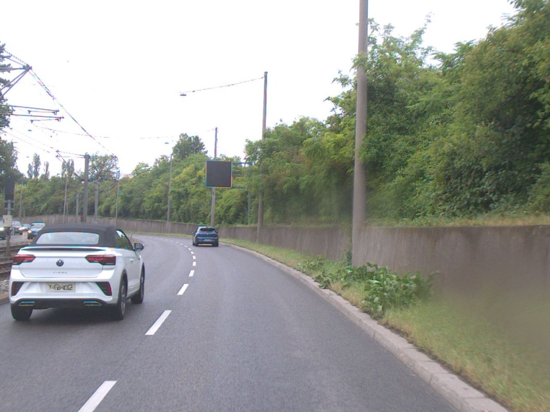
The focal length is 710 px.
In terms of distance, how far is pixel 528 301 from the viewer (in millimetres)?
8605

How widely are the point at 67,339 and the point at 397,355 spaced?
4575 millimetres

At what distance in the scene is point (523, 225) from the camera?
9.17 metres

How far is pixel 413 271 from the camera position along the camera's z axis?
12.1 metres

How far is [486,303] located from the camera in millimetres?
9850

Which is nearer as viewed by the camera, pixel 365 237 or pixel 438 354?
pixel 438 354

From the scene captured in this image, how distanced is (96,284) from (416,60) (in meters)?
13.5

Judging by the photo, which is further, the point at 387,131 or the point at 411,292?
the point at 387,131

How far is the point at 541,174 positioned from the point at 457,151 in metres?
3.89

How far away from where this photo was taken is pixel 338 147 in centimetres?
2359

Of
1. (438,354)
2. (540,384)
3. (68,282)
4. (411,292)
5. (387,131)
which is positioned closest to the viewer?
(540,384)

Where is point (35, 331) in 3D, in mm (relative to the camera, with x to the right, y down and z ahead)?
(-3471, 1735, 10195)

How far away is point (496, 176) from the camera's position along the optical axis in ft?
41.8

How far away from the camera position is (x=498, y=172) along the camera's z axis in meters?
14.0

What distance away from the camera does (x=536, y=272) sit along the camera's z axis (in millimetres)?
8474

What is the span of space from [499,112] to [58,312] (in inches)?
308

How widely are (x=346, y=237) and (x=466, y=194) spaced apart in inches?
321

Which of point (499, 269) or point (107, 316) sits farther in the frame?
point (107, 316)

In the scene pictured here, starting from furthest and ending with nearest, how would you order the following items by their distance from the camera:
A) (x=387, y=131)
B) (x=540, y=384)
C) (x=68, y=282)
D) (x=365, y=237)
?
(x=387, y=131) → (x=365, y=237) → (x=68, y=282) → (x=540, y=384)

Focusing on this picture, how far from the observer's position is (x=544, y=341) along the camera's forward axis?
25.4ft

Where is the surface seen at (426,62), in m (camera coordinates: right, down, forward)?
(5.18, -4.69, 24.31)

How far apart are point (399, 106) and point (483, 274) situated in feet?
38.3

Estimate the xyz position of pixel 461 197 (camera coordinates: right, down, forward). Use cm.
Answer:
(399, -18, 1510)
